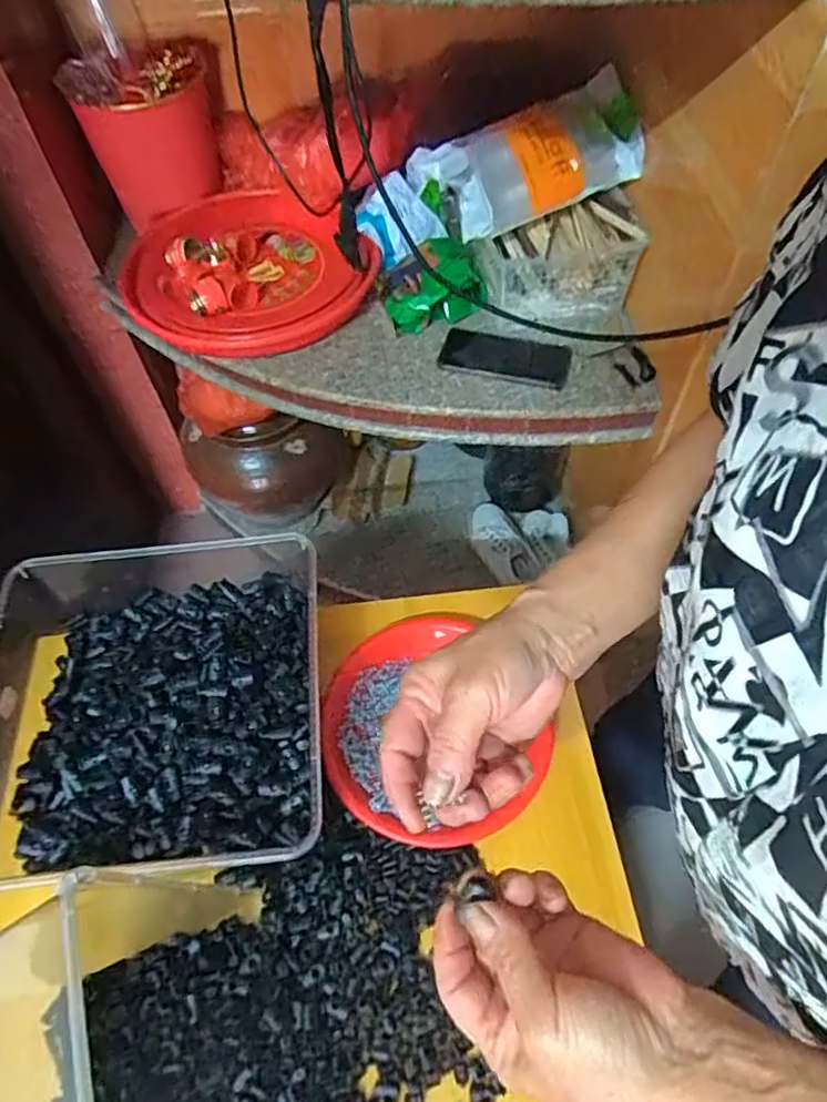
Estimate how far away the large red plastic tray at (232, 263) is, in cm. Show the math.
Edge pixels: (118, 275), (378, 273)
True span ≈ 37.6 cm
Span in pixels = √((378 - 118)² + (275 - 273)²) = 260 px
Focal length ≈ 670 px
Distance = focal length · true span / span in pixels = 670 · 37.6 / 260 = 96.9 cm
